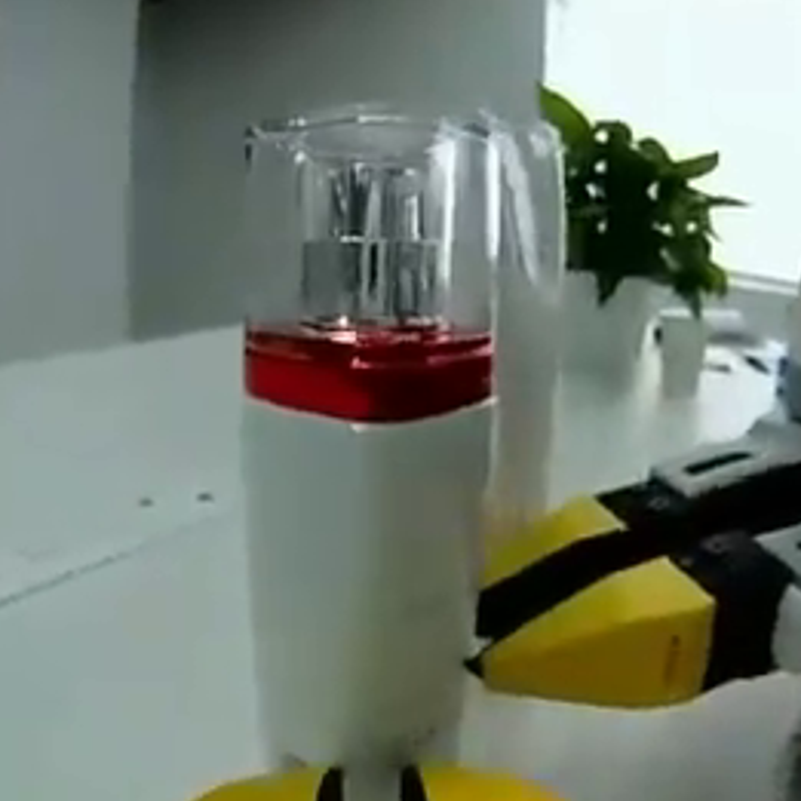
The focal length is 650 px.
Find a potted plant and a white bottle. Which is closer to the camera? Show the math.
Potted plant: pixel (636, 213), depth ~ 71.0 cm
White bottle: pixel (369, 207), depth ~ 9.2 cm
Comparison: 9.2 < 71.0
Closer: white bottle
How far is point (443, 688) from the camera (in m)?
0.12
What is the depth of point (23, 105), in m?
2.08
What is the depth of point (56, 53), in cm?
210.5
